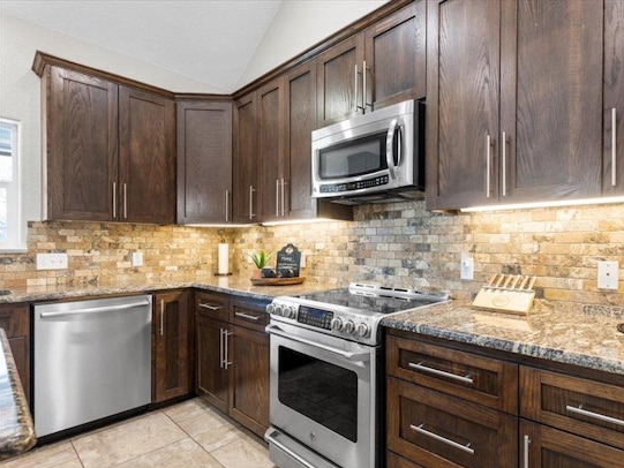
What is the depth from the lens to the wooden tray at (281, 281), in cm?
269.7
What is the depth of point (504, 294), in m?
1.709
